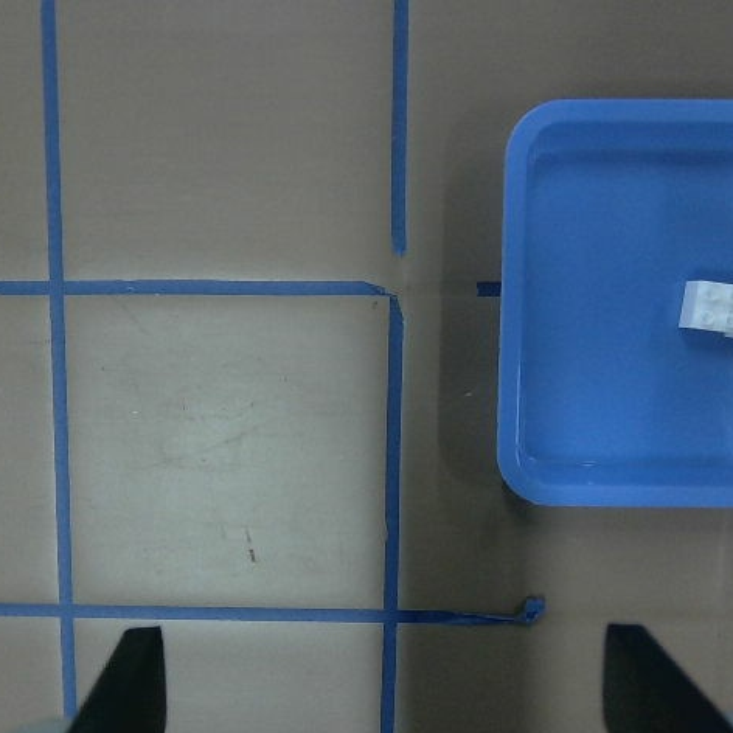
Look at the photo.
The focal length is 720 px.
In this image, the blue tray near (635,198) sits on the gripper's right.
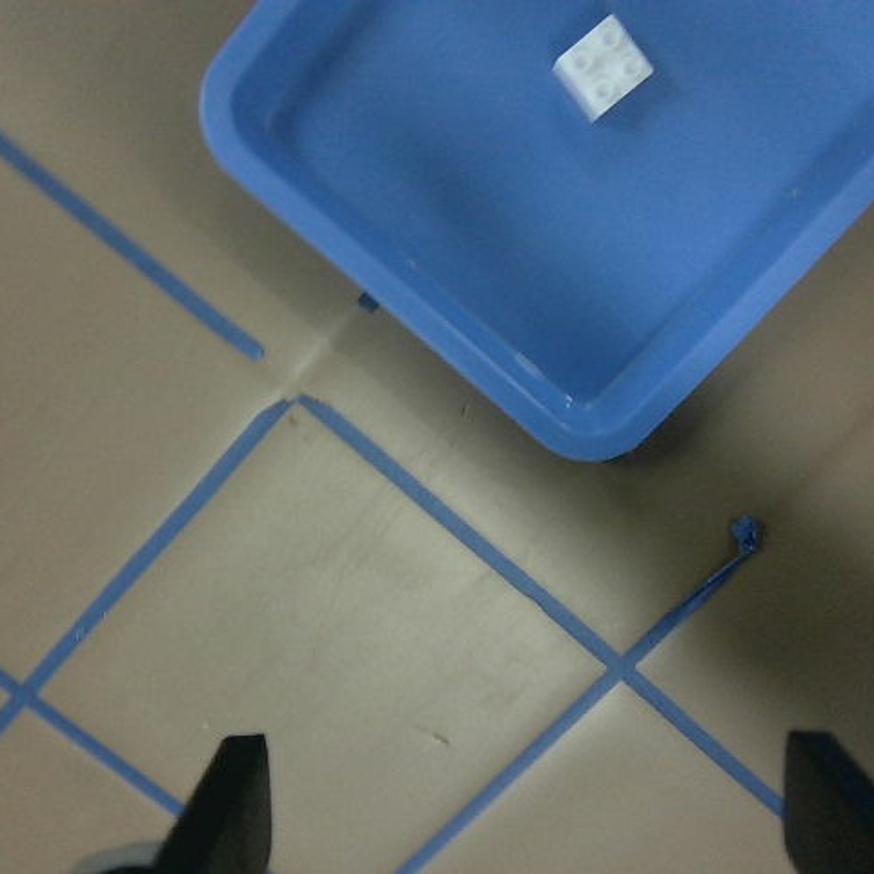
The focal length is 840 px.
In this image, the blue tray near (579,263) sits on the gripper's right.
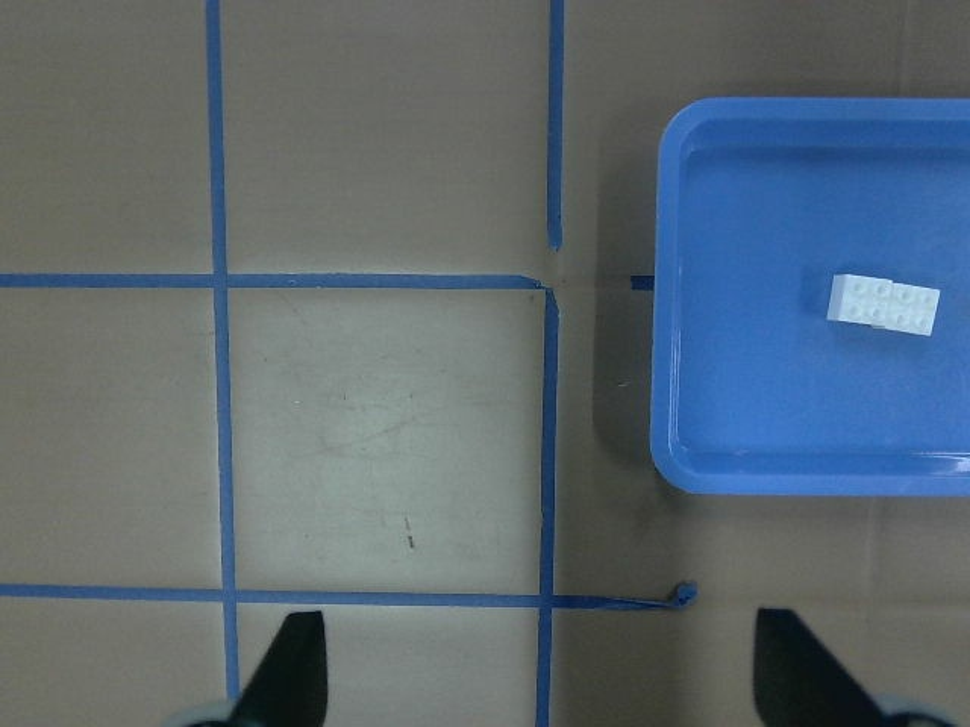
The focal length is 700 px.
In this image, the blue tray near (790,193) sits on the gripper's right.
